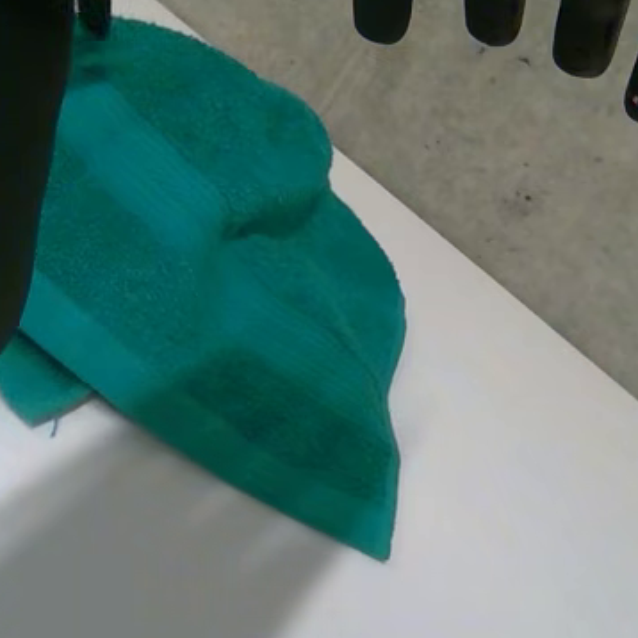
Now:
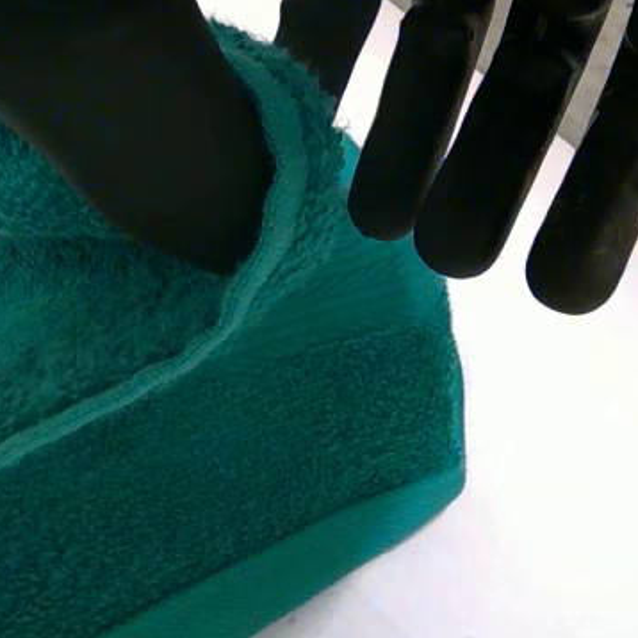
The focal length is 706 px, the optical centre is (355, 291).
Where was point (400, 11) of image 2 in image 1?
hidden
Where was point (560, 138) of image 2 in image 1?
[440, 236]
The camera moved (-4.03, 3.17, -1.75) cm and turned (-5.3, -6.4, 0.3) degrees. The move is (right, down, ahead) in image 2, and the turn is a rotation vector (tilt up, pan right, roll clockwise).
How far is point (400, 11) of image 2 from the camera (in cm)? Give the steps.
Same point in image 1: hidden, so can't triangulate
Estimated depth ≈ 68.6 cm
